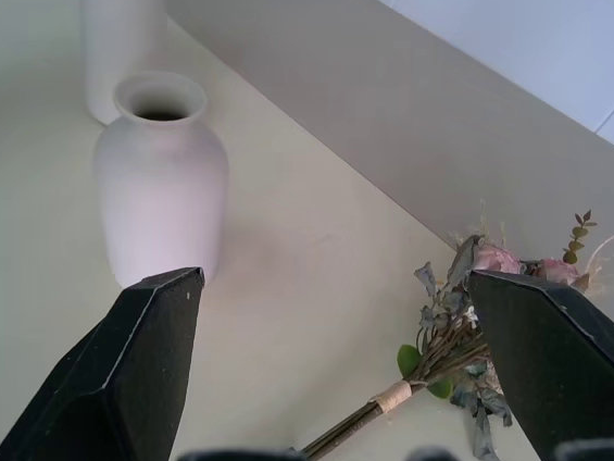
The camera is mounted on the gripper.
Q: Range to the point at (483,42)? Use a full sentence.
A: The z-distance from the camera to the point at (483,42) is 66.1 cm.
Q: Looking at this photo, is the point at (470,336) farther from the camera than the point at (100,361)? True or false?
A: true
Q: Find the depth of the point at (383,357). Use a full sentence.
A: The camera is separated from the point at (383,357) by 31.2 cm.
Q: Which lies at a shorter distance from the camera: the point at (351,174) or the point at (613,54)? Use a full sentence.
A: Between the point at (351,174) and the point at (613,54), the one closer to the camera is the point at (351,174).
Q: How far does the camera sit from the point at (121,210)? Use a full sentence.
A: The distance from the camera to the point at (121,210) is 23.6 cm.
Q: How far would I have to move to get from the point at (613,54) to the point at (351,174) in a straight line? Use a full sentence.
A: The distance from the point at (613,54) to the point at (351,174) is 41.0 cm.
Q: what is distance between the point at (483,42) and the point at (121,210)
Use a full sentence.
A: The distance from the point at (483,42) to the point at (121,210) is 62.9 cm.
